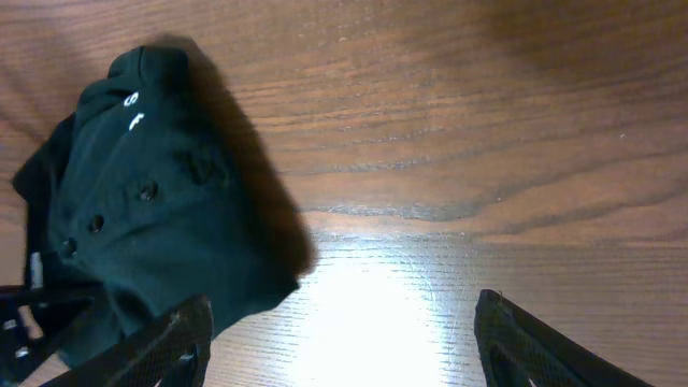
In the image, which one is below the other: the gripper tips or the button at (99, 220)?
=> The gripper tips.
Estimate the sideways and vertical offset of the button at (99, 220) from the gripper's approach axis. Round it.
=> Left 17 cm / down 5 cm.
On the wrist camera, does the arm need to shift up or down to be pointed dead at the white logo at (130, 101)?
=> Up.
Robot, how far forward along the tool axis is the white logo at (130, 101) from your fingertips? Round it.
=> Approximately 17 cm.
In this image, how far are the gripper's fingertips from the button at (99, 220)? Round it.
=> Approximately 23 cm.
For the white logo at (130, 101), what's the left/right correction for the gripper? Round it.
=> Left 15 cm.
